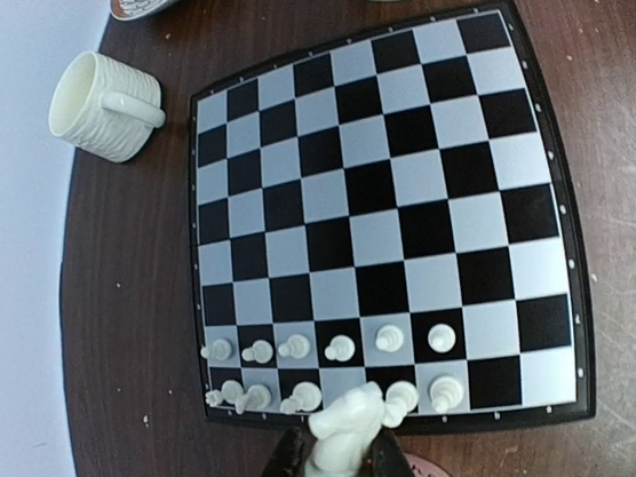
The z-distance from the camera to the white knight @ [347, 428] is 78 millimetres.
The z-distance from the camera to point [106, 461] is 357 millimetres.
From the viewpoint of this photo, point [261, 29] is 318 millimetres away.
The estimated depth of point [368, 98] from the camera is 247 millimetres.
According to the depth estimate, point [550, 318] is 186 millimetres from the camera.
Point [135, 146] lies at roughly 355 millimetres from the camera.
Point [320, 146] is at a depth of 258 millimetres.
